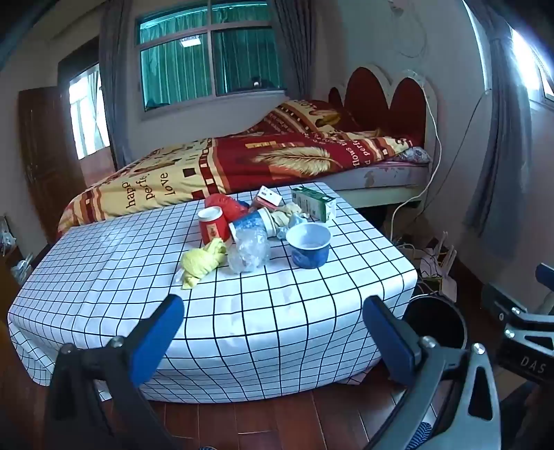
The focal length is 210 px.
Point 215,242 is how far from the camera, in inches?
15.6 inches
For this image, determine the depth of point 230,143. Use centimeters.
116.2 centimeters
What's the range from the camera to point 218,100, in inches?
70.3 inches
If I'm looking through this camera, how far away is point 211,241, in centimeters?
39.7 centimeters
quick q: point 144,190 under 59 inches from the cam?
yes
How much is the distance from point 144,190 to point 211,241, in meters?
0.529 meters
